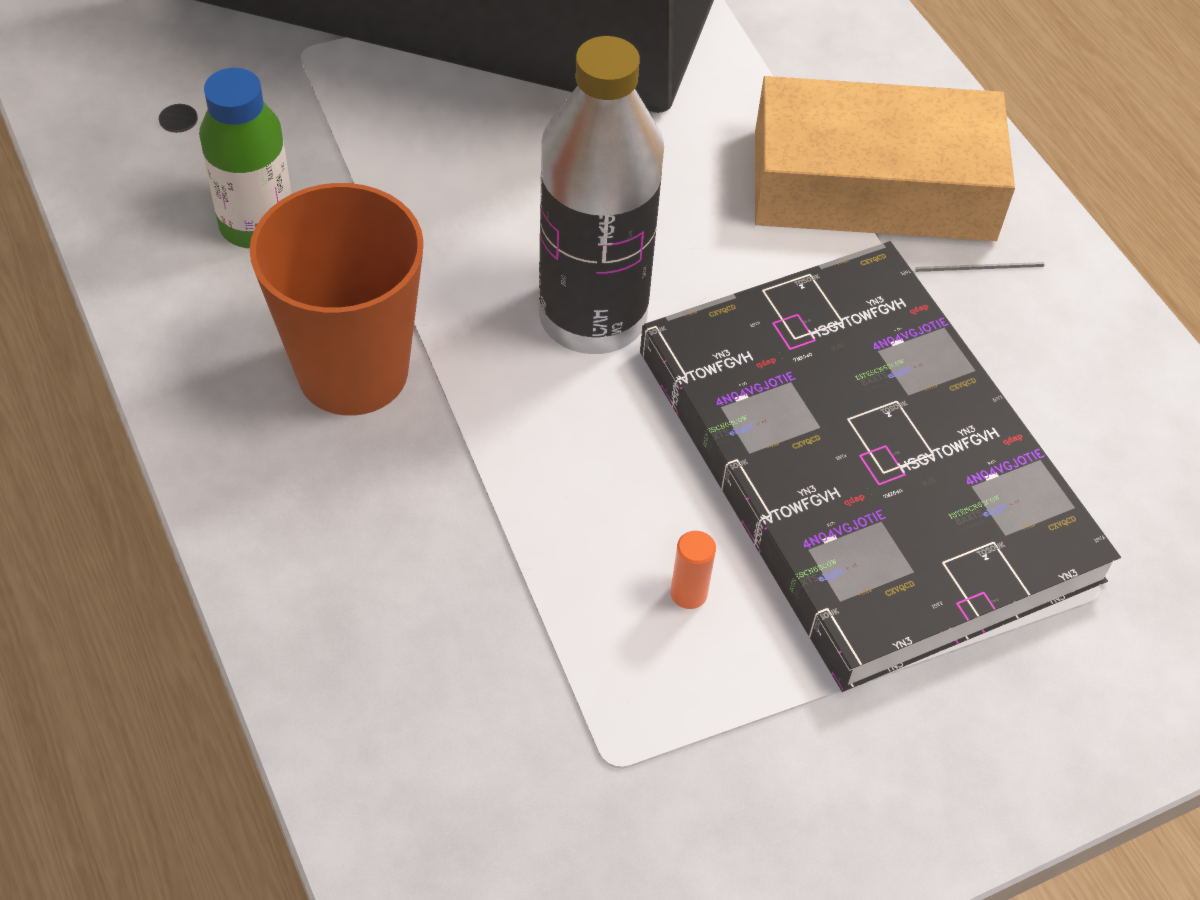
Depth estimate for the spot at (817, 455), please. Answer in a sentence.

The z-distance from the camera to the spot at (817, 455) is 88.4 cm.

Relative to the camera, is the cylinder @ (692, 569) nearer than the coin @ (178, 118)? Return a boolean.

True

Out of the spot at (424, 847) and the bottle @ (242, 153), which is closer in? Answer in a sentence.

Between the spot at (424, 847) and the bottle @ (242, 153), the one closer to the camera is the spot at (424, 847).

